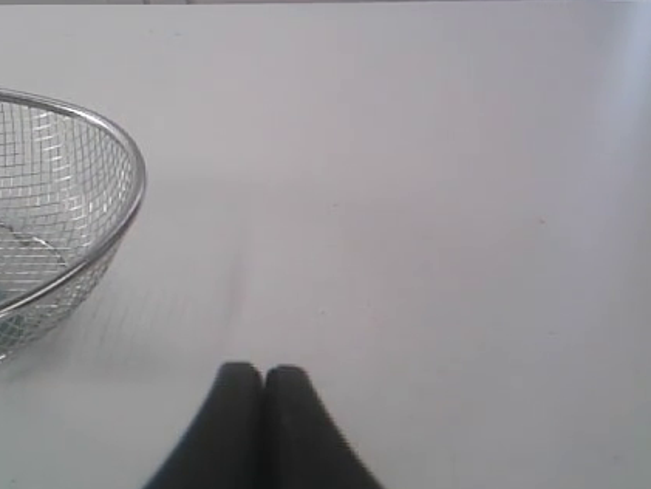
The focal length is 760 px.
[request] Straight-line distance, the point at (439, 468) to the point at (447, 33) (millimetres)?
[reply] 424 millimetres
[request] Is the point at (132, 430) or the point at (577, 228) the nearer one?
[reply] the point at (132, 430)
[request] Which one is less deep in the scene, the point at (447, 33) or the point at (439, 468)?
[reply] the point at (439, 468)
[request] What's the spatial distance between the point at (17, 222) and the point at (141, 379) (millimetres)?
[reply] 147 millimetres
[request] Judging by depth only, is the point at (141, 379) nearer to the viewer than the point at (17, 222)? Answer yes or no.
[reply] yes
[request] How far away does the point at (109, 347) sit from the point where this was shot (millimetres)?
[reply] 354 millimetres
[request] Roughly how far is the point at (577, 228) from the point at (109, 347) in the actual scene (millimetres)?
[reply] 251 millimetres
